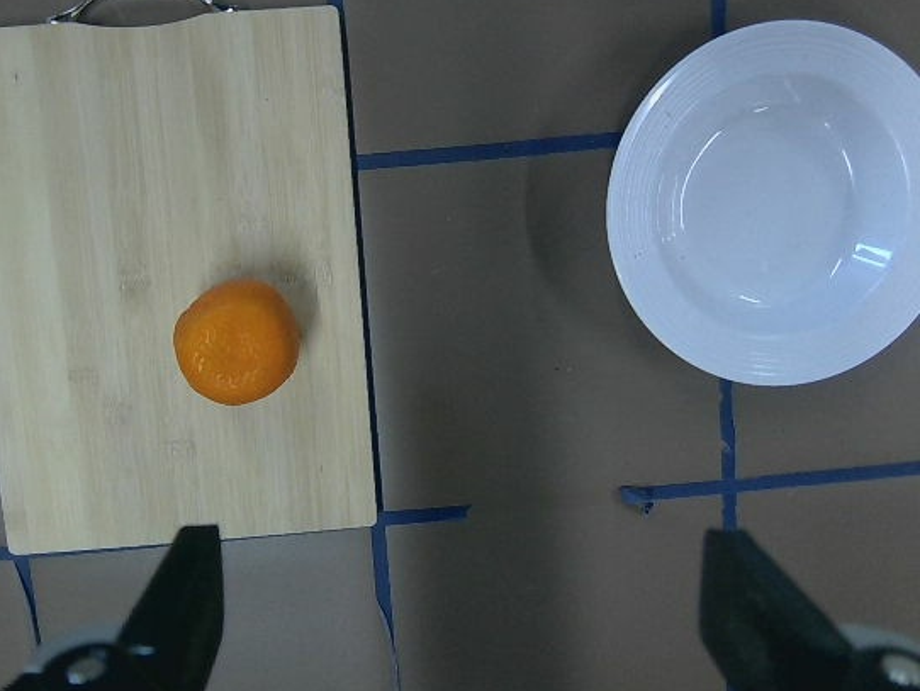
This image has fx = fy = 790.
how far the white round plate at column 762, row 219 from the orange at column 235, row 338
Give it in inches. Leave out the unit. 13.5
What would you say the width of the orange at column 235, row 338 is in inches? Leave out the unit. 2.7
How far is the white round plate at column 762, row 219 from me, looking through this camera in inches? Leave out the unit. 20.0
